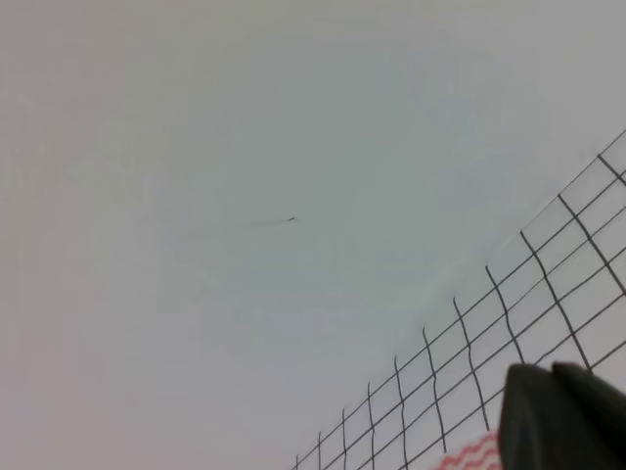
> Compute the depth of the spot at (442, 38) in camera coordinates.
The depth is 49.9 centimeters.
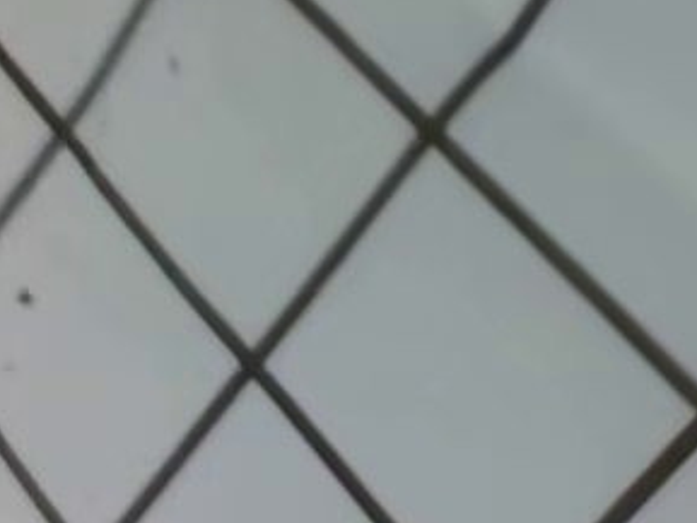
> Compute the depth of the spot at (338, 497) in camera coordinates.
The depth is 18.0 centimeters.
